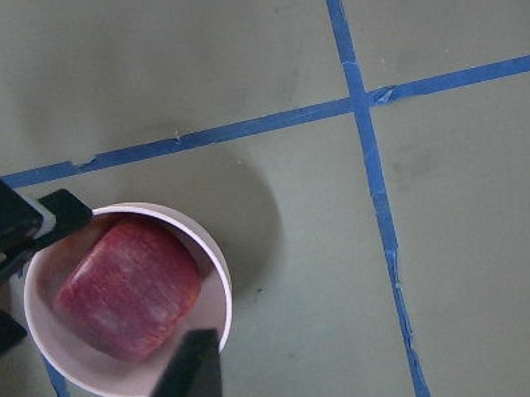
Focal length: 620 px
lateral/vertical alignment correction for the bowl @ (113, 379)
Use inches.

6.3 left and 4.7 down

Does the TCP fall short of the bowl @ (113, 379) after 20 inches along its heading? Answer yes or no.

No.

